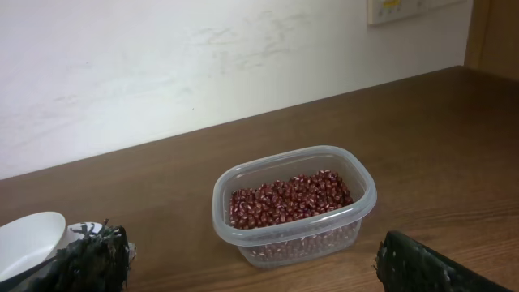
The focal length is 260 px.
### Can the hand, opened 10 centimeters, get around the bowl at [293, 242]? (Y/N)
N

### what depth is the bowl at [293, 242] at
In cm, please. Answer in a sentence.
The depth is 24.7 centimeters.

